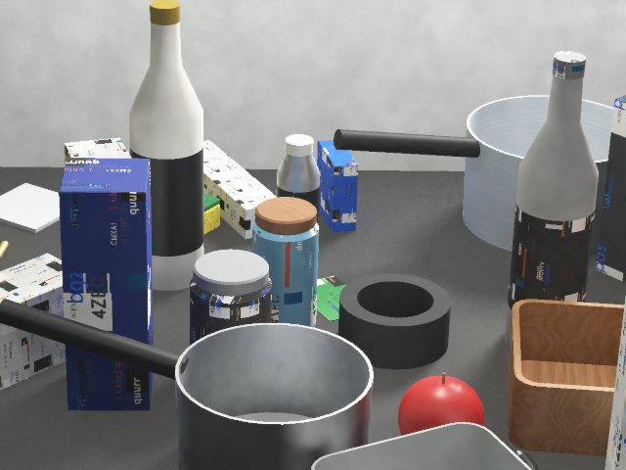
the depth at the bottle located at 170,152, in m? 1.73
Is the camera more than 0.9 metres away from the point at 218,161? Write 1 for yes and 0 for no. 1
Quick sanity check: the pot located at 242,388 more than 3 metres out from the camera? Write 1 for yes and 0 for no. 0
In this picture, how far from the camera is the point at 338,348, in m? 1.53
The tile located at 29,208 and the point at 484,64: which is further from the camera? point at 484,64
